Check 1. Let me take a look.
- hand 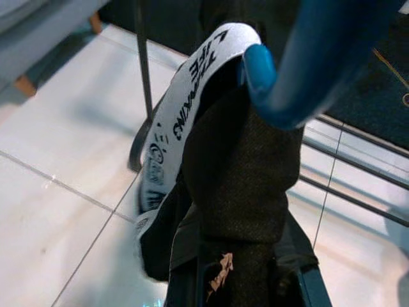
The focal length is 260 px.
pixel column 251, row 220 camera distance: 6 centimeters
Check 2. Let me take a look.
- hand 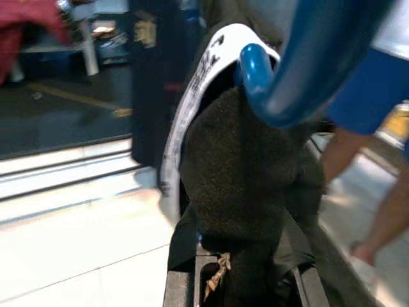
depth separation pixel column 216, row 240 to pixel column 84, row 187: 98 centimeters
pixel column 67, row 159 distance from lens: 116 centimeters
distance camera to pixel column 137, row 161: 95 centimeters
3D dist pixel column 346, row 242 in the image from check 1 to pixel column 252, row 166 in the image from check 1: 78 centimeters
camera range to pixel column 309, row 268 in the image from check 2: 7 centimeters
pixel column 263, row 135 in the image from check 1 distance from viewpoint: 6 centimeters
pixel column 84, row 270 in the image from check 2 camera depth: 80 centimeters
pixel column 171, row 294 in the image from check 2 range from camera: 6 centimeters
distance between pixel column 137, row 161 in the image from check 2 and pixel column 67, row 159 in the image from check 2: 42 centimeters
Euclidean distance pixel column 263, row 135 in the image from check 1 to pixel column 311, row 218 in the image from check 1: 75 centimeters
